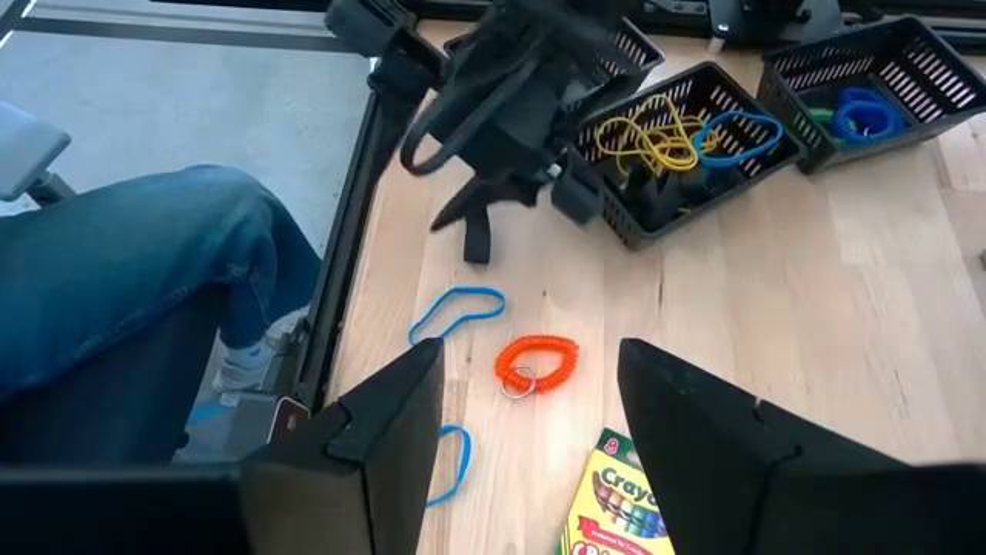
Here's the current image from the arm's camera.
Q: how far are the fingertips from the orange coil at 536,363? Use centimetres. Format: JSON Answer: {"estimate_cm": 25.1}
